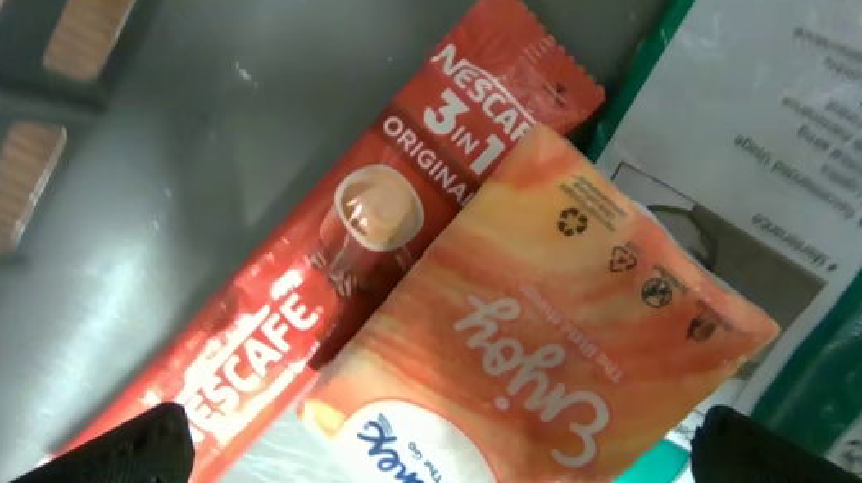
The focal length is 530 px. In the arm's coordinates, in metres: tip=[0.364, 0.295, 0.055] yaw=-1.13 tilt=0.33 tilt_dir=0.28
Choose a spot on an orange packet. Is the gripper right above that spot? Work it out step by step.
Orange packet: pixel (554, 336)
Going straight down, the gripper lands at: (435, 427)
Gap right in the image ≈ 0.021 m
Gap up in the image ≈ 0.018 m
Image right, in the arm's axes = (cos(yaw), sin(yaw)) = (cos(-1.13), sin(-1.13)) = (0.427, -0.904)
Image up, in the arm's axes = (-sin(yaw), cos(yaw)) = (0.904, 0.427)
Move = gap right × image right + gap up × image up = 0.021 × (0.427, -0.904) + 0.018 × (0.904, 0.427) = (0.025, -0.011) m
Target = tip + move = (0.364, 0.295) + (0.025, -0.011) = (0.389, 0.284) m
Distance to move = √(0.025² + (-0.011)²) = 0.027 m
Lined up (within 0.02 m)? 0.027 ≥ 0.02, so no
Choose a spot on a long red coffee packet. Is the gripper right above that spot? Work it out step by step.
Long red coffee packet: pixel (499, 82)
Going straight down, the gripper lands at: (435, 427)
Gap right in the image ≈ 0.013 m
Gap up in the image ≈ 0.065 m
Image right, in the arm's axes = (cos(yaw), sin(yaw)) = (cos(-1.13), sin(-1.13)) = (0.427, -0.904)
Image up, in the arm's axes = (-sin(yaw), cos(yaw)) = (0.904, 0.427)
Move = gap right × image right + gap up × image up = 0.013 × (0.427, -0.904) + 0.065 × (0.904, 0.427) = (0.064, 0.016) m
Target = tip + move = (0.364, 0.295) + (0.064, 0.016) = (0.428, 0.311) m
Distance to move = √(0.064² + 0.016²) = 0.066 m
Lined up (within 0.02 m)? 0.066 ≥ 0.02, so no
